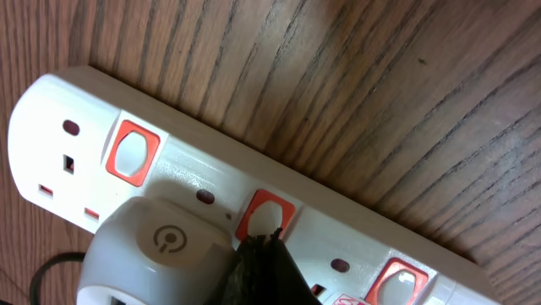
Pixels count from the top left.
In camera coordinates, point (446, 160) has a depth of 98 millimetres.
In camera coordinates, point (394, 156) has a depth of 101 millimetres.
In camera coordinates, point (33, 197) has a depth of 120 millimetres.
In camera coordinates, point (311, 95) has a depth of 98 millimetres.
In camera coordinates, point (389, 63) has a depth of 88 millimetres.
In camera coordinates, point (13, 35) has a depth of 114 millimetres.
